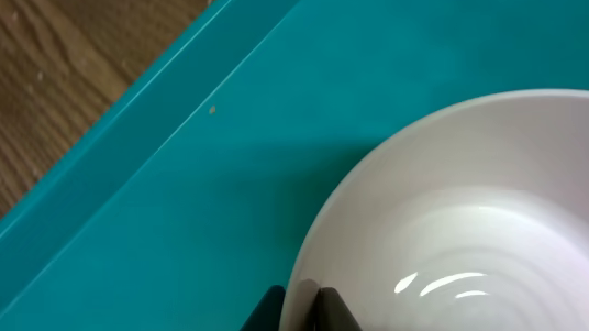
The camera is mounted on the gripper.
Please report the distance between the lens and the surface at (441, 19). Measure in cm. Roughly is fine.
Somewhere near 13 centimeters.
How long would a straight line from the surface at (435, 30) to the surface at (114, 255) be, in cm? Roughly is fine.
Around 14 centimeters, point to point.
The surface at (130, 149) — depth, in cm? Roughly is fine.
About 13 centimeters.
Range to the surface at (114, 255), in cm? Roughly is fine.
It's about 13 centimeters away.
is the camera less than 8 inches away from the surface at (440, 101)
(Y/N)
Y
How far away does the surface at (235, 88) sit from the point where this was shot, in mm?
About 132 millimeters.
